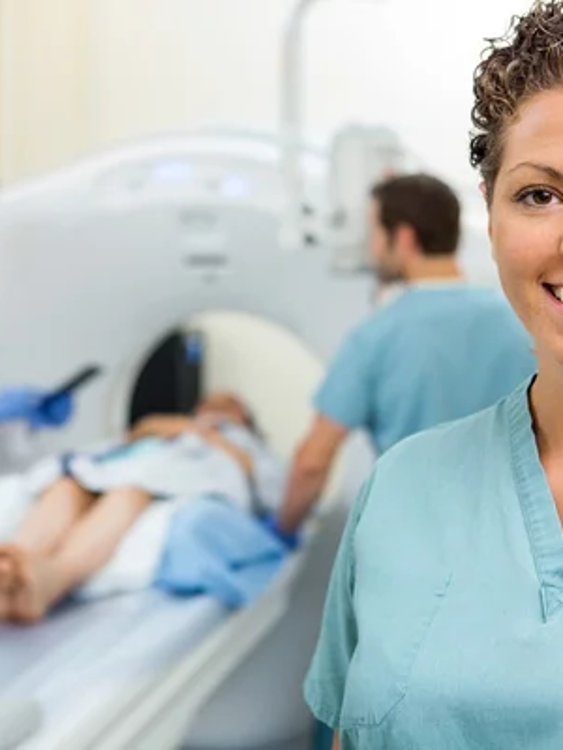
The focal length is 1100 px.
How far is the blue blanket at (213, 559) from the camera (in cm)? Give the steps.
Endpoints: (168, 523), (286, 556)
Physical span: about 20.5 cm
Apparent span = sqrt((286 - 168)^2 + (556 - 523)^2) = 123 px
Depth = focal length * physical span / apparent span = 1100 * 20.5 / 123 = 183.3 cm
